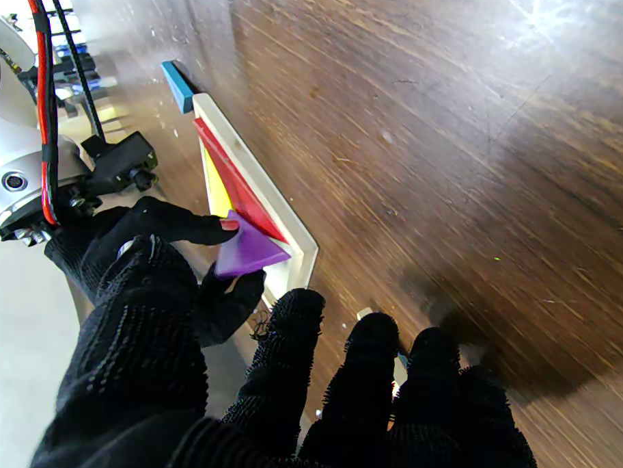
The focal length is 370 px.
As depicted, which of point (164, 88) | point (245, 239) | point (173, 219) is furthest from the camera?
point (164, 88)

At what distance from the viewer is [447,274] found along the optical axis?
0.150 meters

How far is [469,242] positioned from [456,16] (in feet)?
0.238

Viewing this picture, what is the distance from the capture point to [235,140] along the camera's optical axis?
0.278 meters

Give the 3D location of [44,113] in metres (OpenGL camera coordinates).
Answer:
(-0.160, 0.072, -0.235)

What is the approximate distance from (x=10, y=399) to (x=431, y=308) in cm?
62.5

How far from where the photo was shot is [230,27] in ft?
0.746

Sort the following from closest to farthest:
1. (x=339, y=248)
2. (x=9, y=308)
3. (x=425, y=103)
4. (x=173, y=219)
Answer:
(x=425, y=103)
(x=339, y=248)
(x=173, y=219)
(x=9, y=308)

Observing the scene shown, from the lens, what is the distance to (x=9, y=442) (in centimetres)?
49.6

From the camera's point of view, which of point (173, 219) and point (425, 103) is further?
point (173, 219)

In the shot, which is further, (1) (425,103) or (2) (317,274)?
(2) (317,274)

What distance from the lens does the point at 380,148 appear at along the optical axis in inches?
6.12

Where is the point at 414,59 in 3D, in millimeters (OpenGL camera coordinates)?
(34, 58, -124)

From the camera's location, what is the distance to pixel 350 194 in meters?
0.187

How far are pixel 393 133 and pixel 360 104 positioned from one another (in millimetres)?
21

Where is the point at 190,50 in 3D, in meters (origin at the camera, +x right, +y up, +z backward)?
(-0.092, 0.141, -0.298)

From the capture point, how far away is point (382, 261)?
18.5 centimetres

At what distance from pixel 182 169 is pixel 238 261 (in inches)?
11.51

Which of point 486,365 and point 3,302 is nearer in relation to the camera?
point 486,365

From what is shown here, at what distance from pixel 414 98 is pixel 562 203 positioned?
0.060 meters

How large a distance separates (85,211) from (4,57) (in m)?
0.108

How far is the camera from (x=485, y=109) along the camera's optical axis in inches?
4.27

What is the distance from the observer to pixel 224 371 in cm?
56.3
